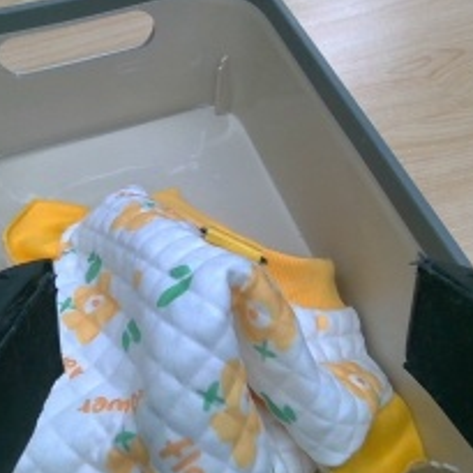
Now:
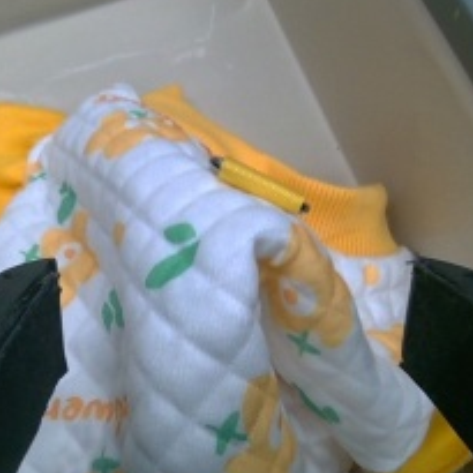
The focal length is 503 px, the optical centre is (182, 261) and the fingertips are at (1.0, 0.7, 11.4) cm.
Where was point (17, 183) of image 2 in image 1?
[52, 256]
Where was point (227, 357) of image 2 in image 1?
[211, 345]
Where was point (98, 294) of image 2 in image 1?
[118, 326]
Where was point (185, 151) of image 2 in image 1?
[183, 225]
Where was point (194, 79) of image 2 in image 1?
[189, 184]
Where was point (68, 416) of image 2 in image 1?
[96, 410]
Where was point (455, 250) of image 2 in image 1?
[388, 310]
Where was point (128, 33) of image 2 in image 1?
[137, 151]
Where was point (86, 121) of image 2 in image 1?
[110, 209]
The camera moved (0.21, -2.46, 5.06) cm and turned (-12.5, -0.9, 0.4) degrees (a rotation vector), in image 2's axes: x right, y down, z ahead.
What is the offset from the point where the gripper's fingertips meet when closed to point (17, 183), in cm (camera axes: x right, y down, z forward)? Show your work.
In image 1: (52, 256)
Lens distortion: small
Without the rotation = (52, 256) rotated by (12.5, 0.9, -0.4) degrees = (57, 145)
Shift in x = 57 − 17 = 40 px
Pixels from centre = 57 − 182 = -125 px
Depth = (focal length × move right − pixels from centre × move ahead) ÷ shift = (503 × 0.21 − (-125) × 5.06) ÷ 40 = (105.63 − (-632.5)) ÷ 40 = 738.13 ÷ 40 = 18.5 cm
Right of the camera = (x − centre x) × depth ÷ focal length = (17 − 182) × 18.5 ÷ 503 = -6.1 cm
Down from the camera = (y − centre y) × depth ÷ focal length = (183 − 261) × 18.5 ÷ 503 = -2.9 cm
Offset = (right, down, depth) − fingertips = (-6.1, -2.9, 18.5) − (1.0, 0.7, 11.4) = (-7.1, -3.6, 7.1) cm
Is that point where the fingertips would close? no
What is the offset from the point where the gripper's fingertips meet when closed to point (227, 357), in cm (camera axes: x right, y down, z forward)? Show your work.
In image 1: (211, 345)
Lens distortion: small
Without the rotation = (211, 345) rotated by (12.5, 0.9, -0.4) degrees = (219, 234)
Shift in y = 234 − 357 = -123 px
Pixels from centre = 234 − 261 = -27 px
Depth = (focal length × move down − pixels from centre × move ahead) ÷ shift = (503 × (-2.46) − (-27) × 5.06) ÷ (-123) = (-1237.38 − (-136.62)) ÷ (-123) = -1100.76 ÷ (-123) = 8.9 cm
Right of the camera = (x − centre x) × depth ÷ focal length = (227 − 182) × 8.9 ÷ 503 = 0.8 cm
Down from the camera = (y − centre y) × depth ÷ focal length = (357 − 261) × 8.9 ÷ 503 = 1.7 cm
Offset = (right, down, depth) − fingertips = (0.8, 1.7, 8.9) − (1.0, 0.7, 11.4) = (-0.2, 1.0, -2.5) cm
Is that point where the fingertips would close? maybe
